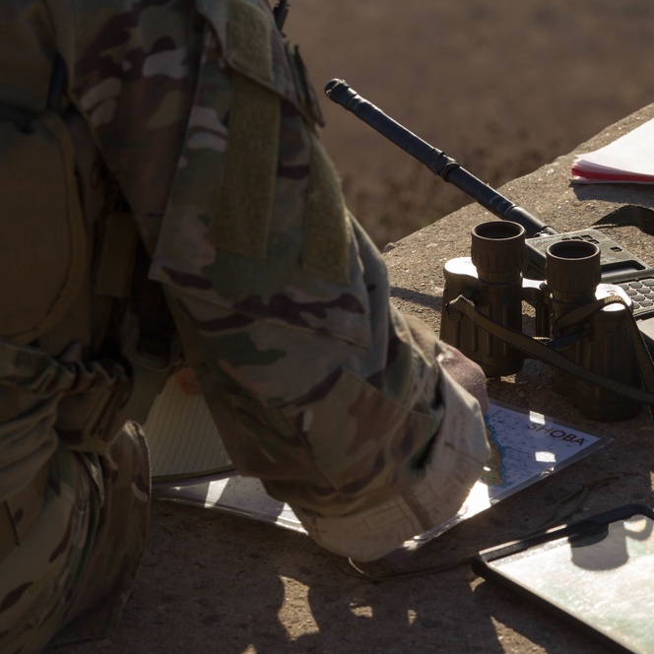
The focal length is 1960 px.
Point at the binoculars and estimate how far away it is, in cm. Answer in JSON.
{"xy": [549, 313], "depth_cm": 155.9}
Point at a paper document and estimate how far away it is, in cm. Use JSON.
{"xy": [502, 472], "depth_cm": 144.3}
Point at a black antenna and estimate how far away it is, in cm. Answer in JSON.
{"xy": [435, 160], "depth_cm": 178.8}
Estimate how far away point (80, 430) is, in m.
1.216
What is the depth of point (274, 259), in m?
1.118
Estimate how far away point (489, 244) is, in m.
1.513
